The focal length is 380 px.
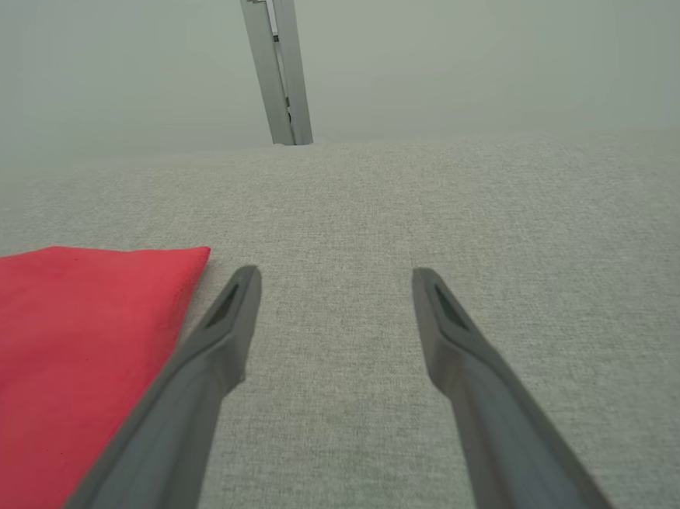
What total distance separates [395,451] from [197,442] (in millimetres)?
106

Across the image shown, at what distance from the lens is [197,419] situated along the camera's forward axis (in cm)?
6.8

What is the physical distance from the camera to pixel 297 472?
0.492 feet

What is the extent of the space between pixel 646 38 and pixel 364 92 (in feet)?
1.327

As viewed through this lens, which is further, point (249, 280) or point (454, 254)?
point (454, 254)

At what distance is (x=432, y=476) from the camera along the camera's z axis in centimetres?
14.5

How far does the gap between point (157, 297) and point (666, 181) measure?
0.342 meters

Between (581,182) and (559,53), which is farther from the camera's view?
(559,53)

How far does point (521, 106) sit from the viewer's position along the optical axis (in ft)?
2.008

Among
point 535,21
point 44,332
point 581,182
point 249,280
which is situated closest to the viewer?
point 249,280

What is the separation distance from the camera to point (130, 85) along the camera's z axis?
626 millimetres

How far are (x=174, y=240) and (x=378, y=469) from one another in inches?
8.17

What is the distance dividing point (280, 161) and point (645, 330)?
29.9 cm

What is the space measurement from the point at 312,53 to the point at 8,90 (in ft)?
1.823

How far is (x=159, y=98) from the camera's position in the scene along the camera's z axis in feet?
2.100

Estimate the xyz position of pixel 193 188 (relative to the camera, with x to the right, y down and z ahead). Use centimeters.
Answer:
(-13.3, -6.0, 34.0)

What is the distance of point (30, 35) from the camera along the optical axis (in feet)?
1.887

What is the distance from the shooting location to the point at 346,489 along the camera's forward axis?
0.474 feet

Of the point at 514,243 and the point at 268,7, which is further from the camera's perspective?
the point at 268,7

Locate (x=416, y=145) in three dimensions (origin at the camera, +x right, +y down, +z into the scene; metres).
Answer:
(0.072, -0.104, 0.365)

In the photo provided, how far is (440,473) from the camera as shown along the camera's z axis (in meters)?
0.146

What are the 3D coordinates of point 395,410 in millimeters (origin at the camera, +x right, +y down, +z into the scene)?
(23, 66, 164)

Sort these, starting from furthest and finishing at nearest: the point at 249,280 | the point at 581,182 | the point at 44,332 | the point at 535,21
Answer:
the point at 535,21 → the point at 581,182 → the point at 44,332 → the point at 249,280
